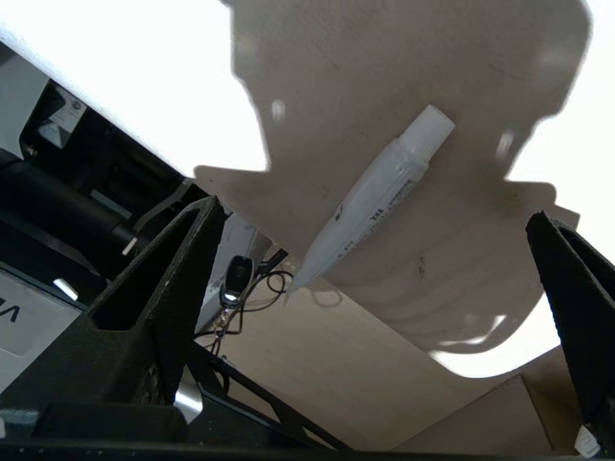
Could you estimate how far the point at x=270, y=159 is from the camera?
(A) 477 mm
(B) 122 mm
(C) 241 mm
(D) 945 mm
B
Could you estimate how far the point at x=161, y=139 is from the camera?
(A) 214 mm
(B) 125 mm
B
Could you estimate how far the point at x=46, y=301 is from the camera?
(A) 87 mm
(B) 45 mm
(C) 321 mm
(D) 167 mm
C
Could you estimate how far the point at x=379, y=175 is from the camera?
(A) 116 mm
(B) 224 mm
A
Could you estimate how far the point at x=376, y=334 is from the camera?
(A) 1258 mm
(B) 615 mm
A
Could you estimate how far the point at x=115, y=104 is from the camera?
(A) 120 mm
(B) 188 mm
A
